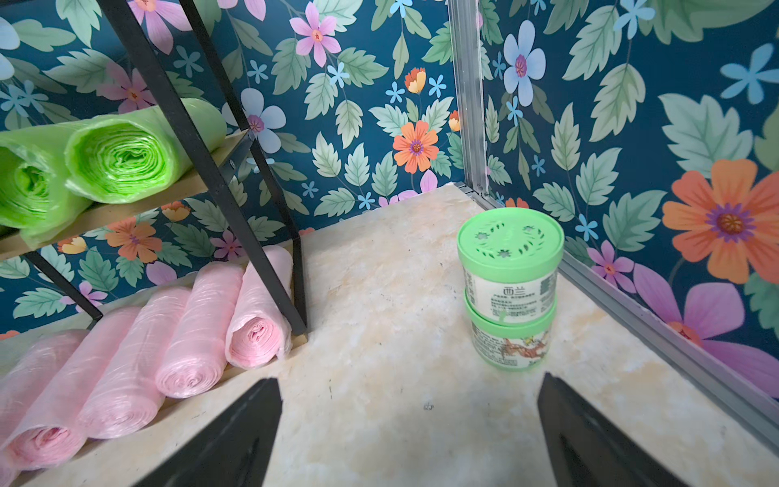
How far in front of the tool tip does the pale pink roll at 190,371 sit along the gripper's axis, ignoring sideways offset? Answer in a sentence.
To be level with the pale pink roll at 190,371, the gripper must still advance 9.8 cm.

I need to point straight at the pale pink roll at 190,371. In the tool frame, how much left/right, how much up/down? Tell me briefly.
Shift 18.4 cm to the left and 11.3 cm down.

